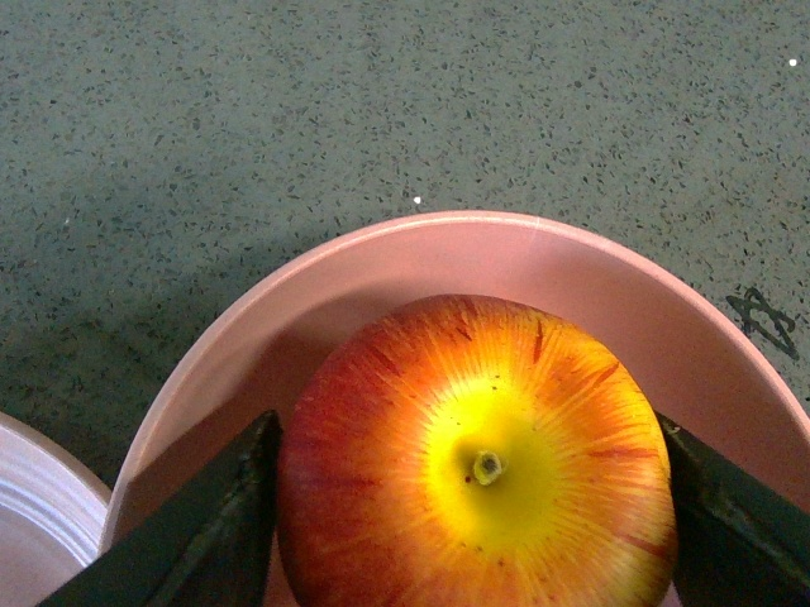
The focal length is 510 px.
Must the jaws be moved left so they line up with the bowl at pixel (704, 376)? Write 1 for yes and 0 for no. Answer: 0
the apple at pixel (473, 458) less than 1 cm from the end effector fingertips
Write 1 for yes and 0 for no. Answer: 0
